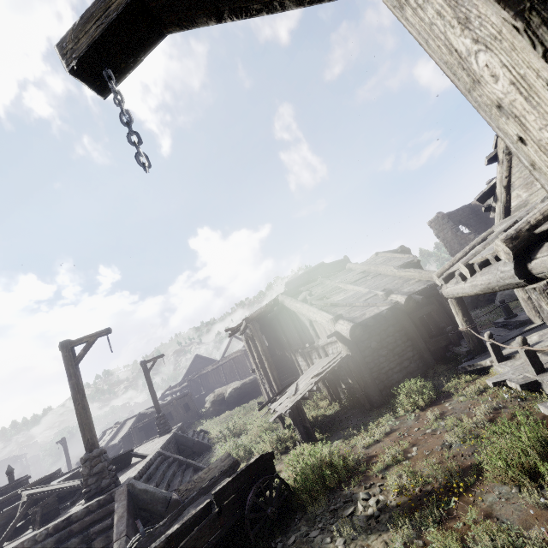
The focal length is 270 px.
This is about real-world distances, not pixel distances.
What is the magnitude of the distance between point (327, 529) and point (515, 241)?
5.83 metres

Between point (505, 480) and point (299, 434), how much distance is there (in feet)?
19.8

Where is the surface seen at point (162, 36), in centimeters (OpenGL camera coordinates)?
(-54, 115, -132)

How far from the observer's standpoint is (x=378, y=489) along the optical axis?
16.3 feet

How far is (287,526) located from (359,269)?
483 inches

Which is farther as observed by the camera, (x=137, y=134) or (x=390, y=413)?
(x=390, y=413)

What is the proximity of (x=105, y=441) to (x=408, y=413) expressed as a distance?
3190 cm

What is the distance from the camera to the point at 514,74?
0.67m

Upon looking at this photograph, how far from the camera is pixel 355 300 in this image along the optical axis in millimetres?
11570

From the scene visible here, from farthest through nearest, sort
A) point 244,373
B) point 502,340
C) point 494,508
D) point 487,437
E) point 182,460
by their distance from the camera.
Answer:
point 244,373 → point 182,460 → point 502,340 → point 487,437 → point 494,508

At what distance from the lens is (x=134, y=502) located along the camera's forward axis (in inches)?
288

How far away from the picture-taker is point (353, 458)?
6.39m

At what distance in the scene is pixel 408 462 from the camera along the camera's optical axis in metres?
5.35

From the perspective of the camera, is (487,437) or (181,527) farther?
(487,437)

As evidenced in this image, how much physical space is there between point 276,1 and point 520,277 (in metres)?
5.69

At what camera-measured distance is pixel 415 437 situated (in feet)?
20.1

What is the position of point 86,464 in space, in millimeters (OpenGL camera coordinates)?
(-5449, -5549, -7980)

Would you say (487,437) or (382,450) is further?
(382,450)

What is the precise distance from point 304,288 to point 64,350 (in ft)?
35.6

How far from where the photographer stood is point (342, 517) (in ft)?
15.6

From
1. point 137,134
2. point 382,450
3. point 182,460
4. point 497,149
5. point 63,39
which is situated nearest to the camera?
point 137,134

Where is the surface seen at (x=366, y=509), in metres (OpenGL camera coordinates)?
(1.59, -4.02, -4.69)

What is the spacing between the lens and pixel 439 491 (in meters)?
4.31
